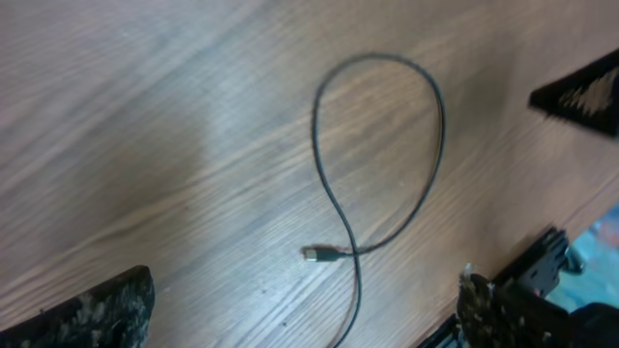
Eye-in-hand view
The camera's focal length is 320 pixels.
the surface at (300,75) compared to the surface at (60,78), nearer:
the surface at (60,78)
the surface at (60,78) → the surface at (50,264) length:
16 centimetres
depth order the surface at (139,323) vs the surface at (294,204) - farther:
the surface at (294,204)
the surface at (243,238) depth (from camera):
33 centimetres
the surface at (50,264) depth (from camera):
27 centimetres
